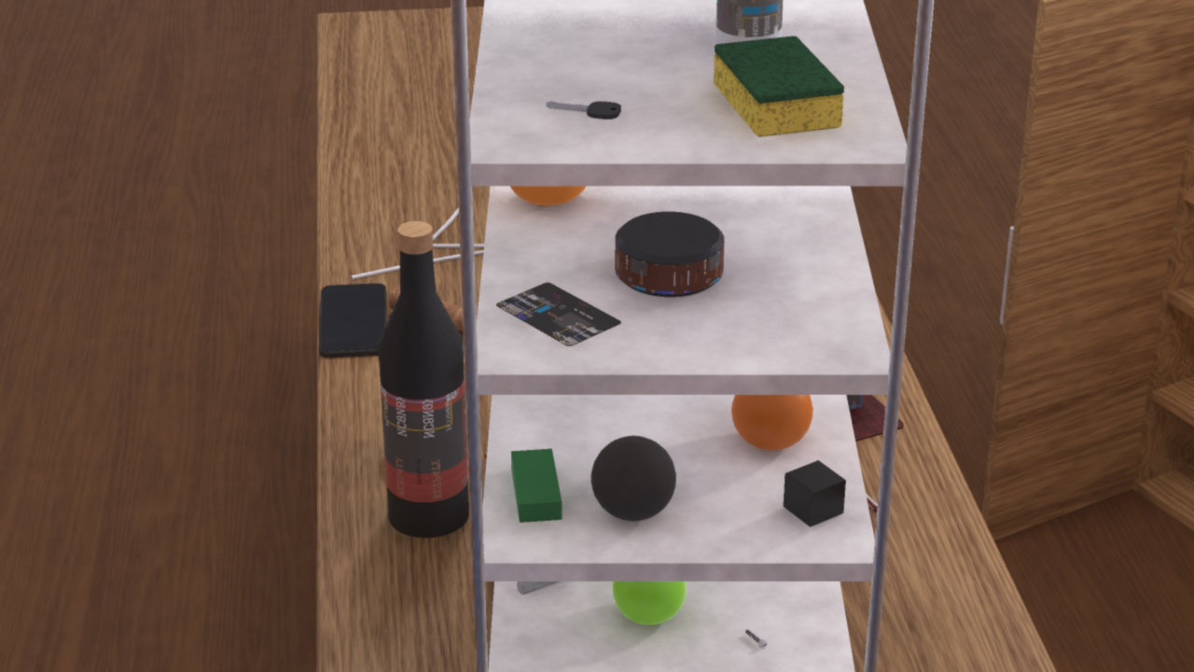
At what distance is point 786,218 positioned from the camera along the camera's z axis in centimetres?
172.3

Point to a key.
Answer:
(591, 109)

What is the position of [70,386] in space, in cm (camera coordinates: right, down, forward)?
(-88.5, 8.5, 352.1)

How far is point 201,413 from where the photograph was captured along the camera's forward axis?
3.450m

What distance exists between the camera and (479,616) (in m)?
1.612

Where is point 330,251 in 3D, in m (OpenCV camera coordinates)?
(-0.309, -0.098, 2.429)

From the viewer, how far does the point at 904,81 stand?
464.1cm

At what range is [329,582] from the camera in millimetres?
1878

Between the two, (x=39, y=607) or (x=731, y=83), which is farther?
(x=39, y=607)

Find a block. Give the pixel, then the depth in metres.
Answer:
(535,485), 1.653 metres

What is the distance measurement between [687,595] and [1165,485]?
5.311ft

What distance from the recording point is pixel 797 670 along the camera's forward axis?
1745mm

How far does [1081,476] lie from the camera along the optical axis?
3.174 m

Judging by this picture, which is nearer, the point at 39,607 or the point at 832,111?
the point at 832,111

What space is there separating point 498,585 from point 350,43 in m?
1.324

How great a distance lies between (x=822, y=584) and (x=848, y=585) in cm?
3.8

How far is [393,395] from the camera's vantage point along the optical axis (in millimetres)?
1869

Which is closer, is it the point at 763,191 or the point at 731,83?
the point at 731,83

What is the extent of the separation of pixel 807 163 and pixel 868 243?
8.448 ft
